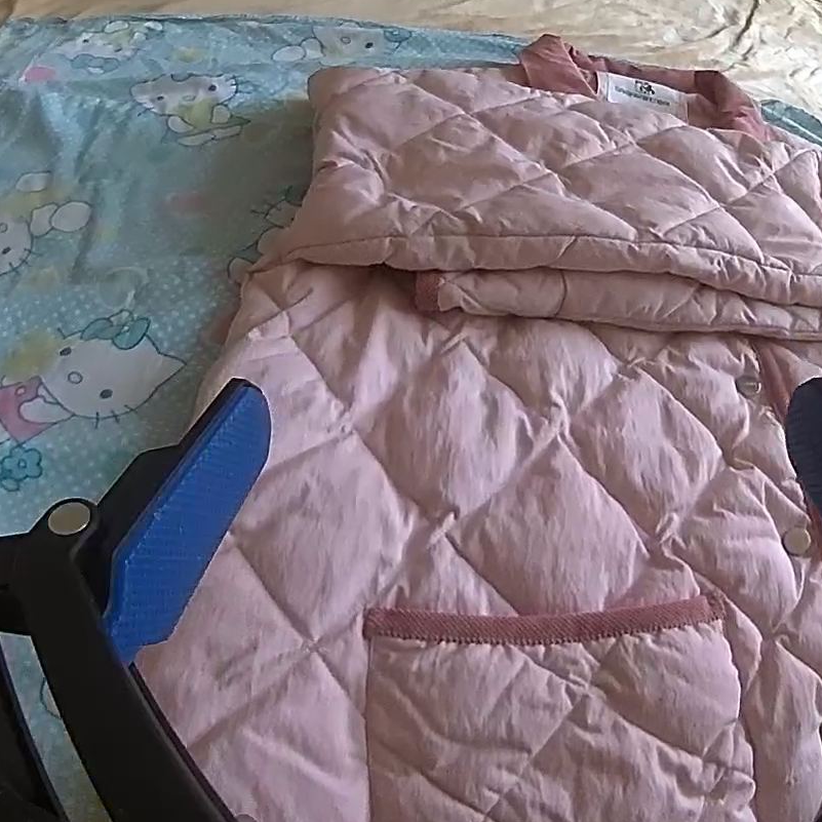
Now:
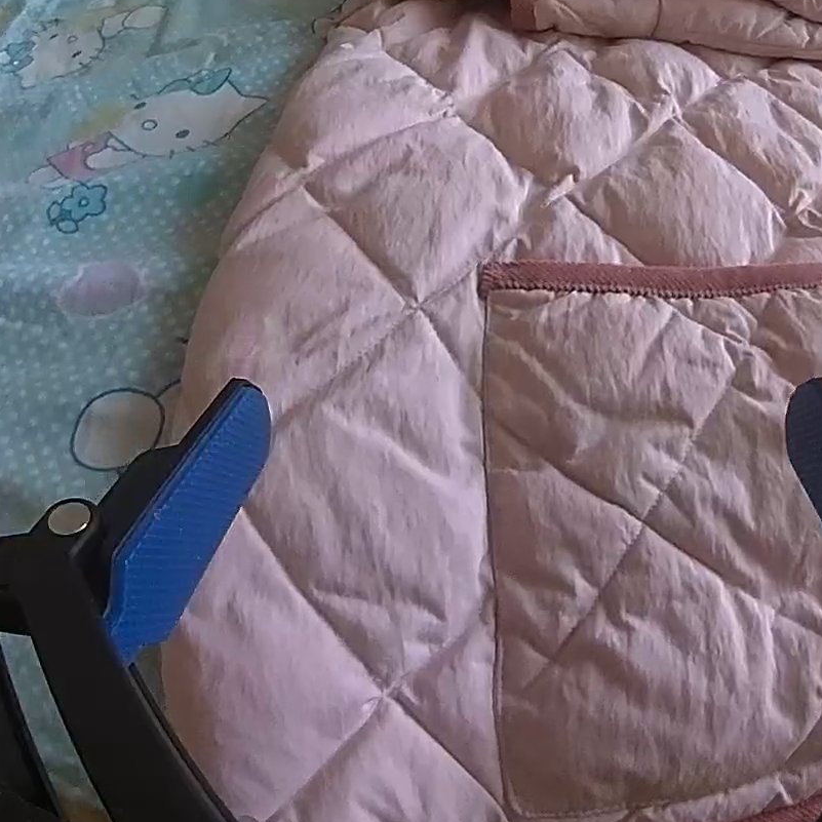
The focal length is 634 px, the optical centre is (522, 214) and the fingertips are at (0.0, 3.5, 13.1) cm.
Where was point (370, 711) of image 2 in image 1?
out of view
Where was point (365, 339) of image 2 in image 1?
[272, 673]
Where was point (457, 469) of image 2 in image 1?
[346, 772]
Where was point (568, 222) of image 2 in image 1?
[443, 570]
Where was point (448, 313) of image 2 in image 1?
[338, 654]
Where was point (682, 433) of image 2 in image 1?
[521, 757]
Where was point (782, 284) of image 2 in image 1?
[628, 629]
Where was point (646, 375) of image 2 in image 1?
[494, 717]
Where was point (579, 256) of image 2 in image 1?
[450, 605]
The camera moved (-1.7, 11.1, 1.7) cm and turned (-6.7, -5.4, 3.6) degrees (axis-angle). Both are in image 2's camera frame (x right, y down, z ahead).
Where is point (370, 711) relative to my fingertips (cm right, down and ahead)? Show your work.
In image 1: out of view, so can't triangulate
Depth by eye ≈ 11.0 cm
Right of the camera ≈ -3.5 cm
Down from the camera ≈ 11.6 cm
Offset = (right, down, depth) - fingertips = (-3.5, 11.6, 11.0) - (0.0, 3.5, 13.1) = (-3.5, 8.1, -2.1) cm
If I closed now, would that point be between the fingertips? no
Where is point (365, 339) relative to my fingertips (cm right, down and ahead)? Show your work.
In image 1: (272, 673)
Lens distortion: too large to triangulate
Depth by eye ≈ 17.3 cm
Right of the camera = (x - centre x) · depth / focal length = (365 - 522) · 17.3 / 634 = -4.3 cm
Down from the camera = (y - centre y) · depth / focal length = (339 - 214) · 17.3 / 634 = 3.4 cm
Offset = (right, down, depth) - fingertips = (-4.3, 3.4, 17.3) - (0.0, 3.5, 13.1) = (-4.3, -0.1, 4.2) cm
If I closed now, would that point be between the fingertips? no
